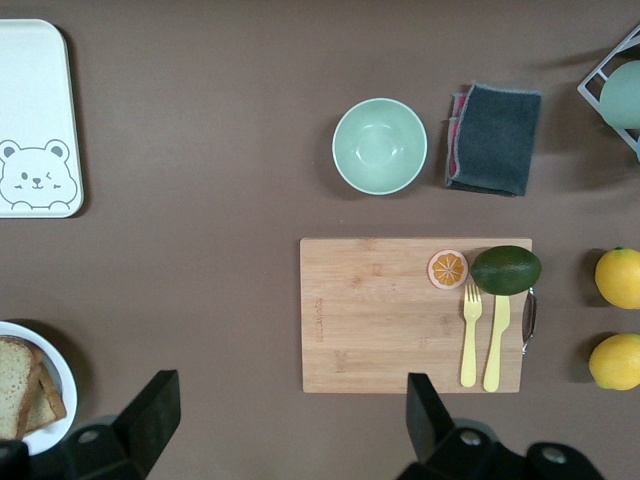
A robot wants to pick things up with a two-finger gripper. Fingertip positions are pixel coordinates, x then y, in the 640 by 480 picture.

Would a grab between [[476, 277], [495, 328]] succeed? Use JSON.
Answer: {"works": false, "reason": "finger_hits_object"}

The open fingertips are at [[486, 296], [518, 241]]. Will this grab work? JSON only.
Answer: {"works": true}

